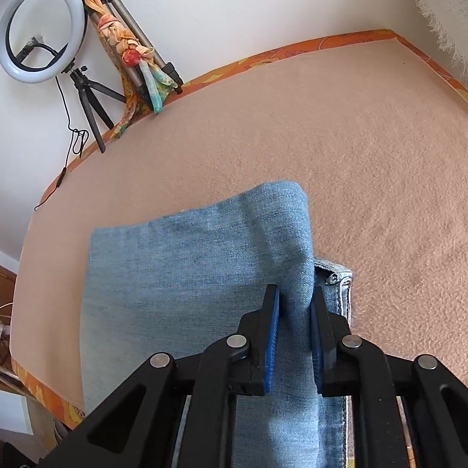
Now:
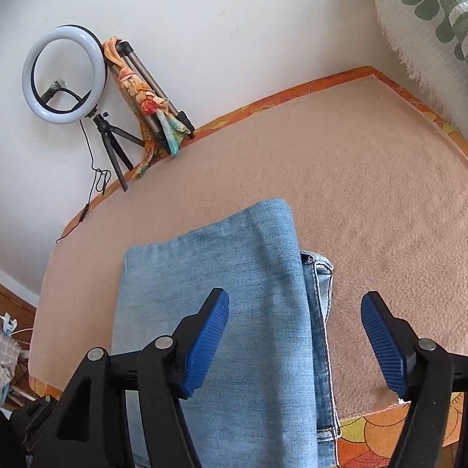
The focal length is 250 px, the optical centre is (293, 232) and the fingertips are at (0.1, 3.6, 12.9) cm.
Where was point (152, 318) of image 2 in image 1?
[119, 327]
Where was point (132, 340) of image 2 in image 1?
[101, 348]
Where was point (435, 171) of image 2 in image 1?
out of view
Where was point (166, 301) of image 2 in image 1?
[133, 308]
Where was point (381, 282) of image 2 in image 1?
[410, 299]
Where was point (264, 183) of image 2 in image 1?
[262, 150]
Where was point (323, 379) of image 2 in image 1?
[337, 429]
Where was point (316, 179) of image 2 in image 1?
[330, 151]
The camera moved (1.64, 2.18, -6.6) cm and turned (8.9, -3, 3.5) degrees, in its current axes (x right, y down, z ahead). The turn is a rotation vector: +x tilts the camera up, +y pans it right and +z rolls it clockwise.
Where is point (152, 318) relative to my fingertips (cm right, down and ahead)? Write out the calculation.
In image 1: (119, 327)
Lens distortion: too large to triangulate
Depth by eye: about 22.3 cm
Right of the camera: about -15.0 cm
Down from the camera: about 9.2 cm
From the fingertips = (right, down, depth) - fingertips = (-15.0, 9.2, 22.3) - (0.1, 3.6, 12.9) = (-15.1, 5.6, 9.4) cm
Would the fingertips close on that exact spot? no
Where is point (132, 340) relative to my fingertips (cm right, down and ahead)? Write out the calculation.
In image 1: (101, 348)
Lens distortion: too large to triangulate
Depth by eye: about 21.3 cm
Right of the camera: about -17.6 cm
Down from the camera: about 11.8 cm
From the fingertips = (right, down, depth) - fingertips = (-17.6, 11.8, 21.3) - (0.1, 3.6, 12.9) = (-17.7, 8.2, 8.4) cm
Would the fingertips close on that exact spot? no
